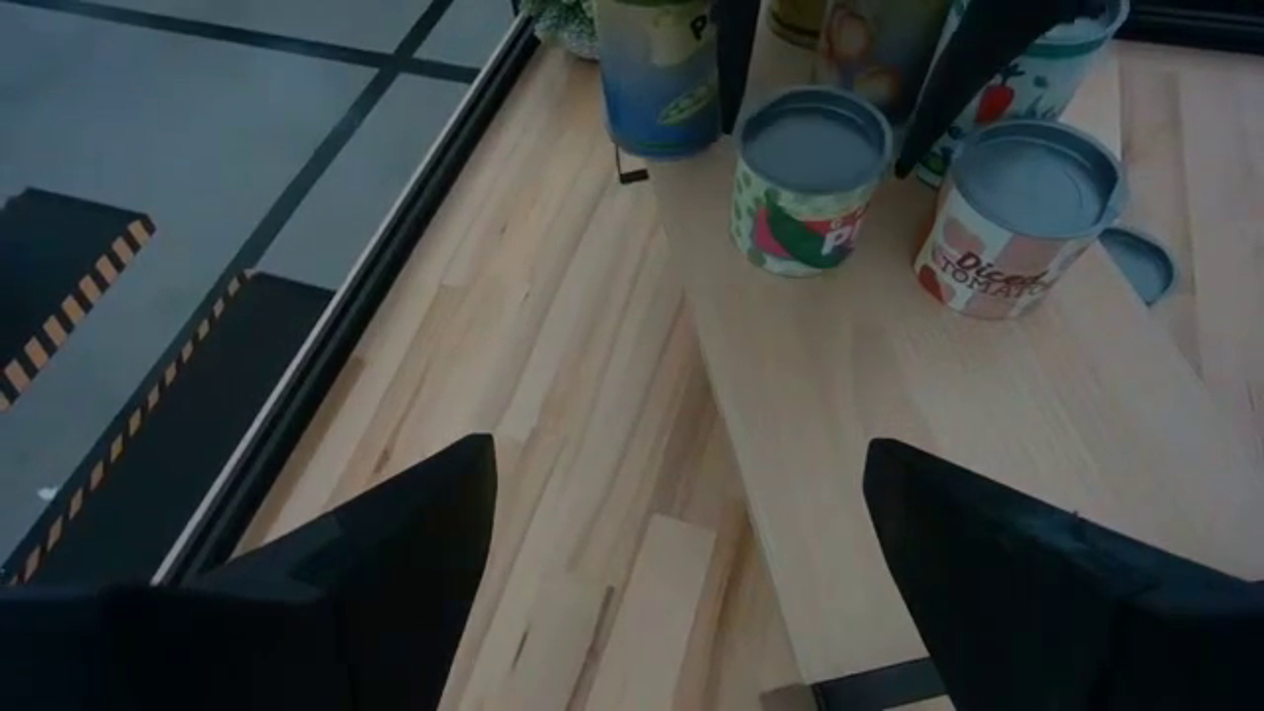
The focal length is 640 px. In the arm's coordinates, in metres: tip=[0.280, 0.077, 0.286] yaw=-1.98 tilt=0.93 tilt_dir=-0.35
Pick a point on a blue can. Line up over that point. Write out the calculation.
Blue can: at (656, 32)
Where the gripper would land: (700, 684)
Offset right in the picture ≈ -0.006 m
Offset up in the picture ≈ 0.228 m
Picture right, in the arm's axes = (cos(yaw), sin(yaw)) = (cos(-1.98), sin(-1.98)) = (-0.398, -0.917)
Picture up, in the arm's axes = (-sin(yaw), cos(yaw)) = (0.917, -0.398)
Move = offset right · picture right + offset up · picture up = -0.006 · (-0.398, -0.917) + 0.228 · (0.917, -0.398) = (0.211, -0.085) m
Goal = tip + move = (0.280, 0.077) + (0.211, -0.085) = (0.491, -0.008) m
Distance to move = √(0.211² + (-0.085)²) = 0.227 m
Lined up to begin with (within 0.02 m)? 0.227 ≥ 0.02, so no
